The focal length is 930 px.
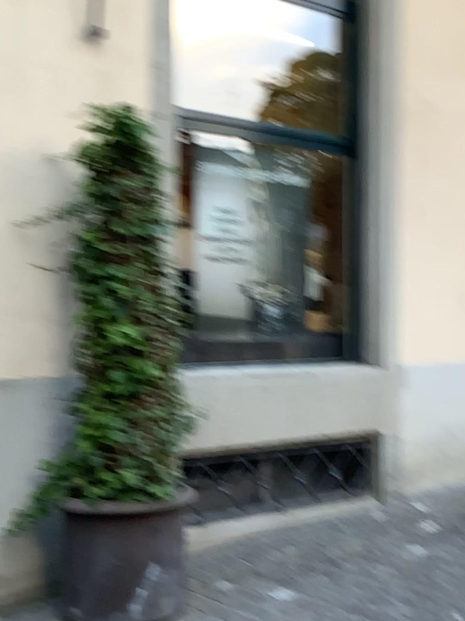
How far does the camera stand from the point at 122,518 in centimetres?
383

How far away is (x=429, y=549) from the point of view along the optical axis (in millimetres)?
4394

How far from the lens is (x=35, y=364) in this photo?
13.9 ft

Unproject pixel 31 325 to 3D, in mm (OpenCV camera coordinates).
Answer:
(-915, 68, 4247)

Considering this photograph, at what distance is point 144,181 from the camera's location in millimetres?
4113

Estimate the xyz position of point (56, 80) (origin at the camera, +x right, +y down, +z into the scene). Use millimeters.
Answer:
(-819, -1074, 4337)

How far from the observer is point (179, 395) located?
15.8 feet

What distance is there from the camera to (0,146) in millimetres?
4154

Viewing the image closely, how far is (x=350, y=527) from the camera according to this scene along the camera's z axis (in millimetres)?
4788

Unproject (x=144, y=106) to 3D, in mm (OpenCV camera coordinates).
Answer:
(-442, -1024, 4662)

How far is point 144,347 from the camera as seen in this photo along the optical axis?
4.07 meters

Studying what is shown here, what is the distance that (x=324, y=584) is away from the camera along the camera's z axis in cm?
402
